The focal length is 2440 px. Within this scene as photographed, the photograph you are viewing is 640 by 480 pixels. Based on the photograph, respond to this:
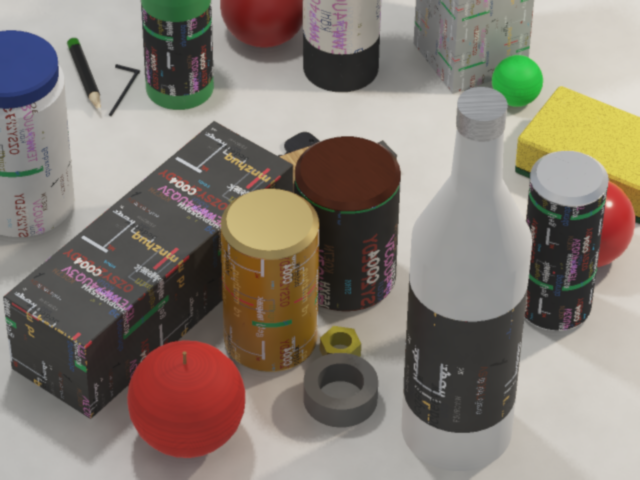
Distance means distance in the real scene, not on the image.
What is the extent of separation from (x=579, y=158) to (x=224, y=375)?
28.5cm

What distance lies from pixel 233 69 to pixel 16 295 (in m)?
0.351

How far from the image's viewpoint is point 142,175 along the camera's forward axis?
1840 millimetres

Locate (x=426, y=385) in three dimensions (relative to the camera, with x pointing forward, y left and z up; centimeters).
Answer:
(159.6, -7.0, -9.5)

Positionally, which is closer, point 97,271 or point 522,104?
point 97,271

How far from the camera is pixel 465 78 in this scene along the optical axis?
1901 millimetres

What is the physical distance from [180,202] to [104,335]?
129mm

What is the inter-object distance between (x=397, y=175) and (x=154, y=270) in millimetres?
180

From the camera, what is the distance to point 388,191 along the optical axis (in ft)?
5.502

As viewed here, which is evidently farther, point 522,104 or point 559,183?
point 522,104

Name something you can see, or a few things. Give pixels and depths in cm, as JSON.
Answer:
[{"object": "pencil", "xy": [84, 72], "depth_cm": 190.6}]

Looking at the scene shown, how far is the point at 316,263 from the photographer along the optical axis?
1.655m

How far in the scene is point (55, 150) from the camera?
1.744 meters

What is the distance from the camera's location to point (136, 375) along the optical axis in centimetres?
162.5

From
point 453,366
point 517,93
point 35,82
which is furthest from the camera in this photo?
point 517,93

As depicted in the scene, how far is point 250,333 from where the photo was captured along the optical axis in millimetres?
1675

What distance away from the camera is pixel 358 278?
5.633ft

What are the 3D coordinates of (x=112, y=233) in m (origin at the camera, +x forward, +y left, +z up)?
(1.692, 0.144, 0.005)
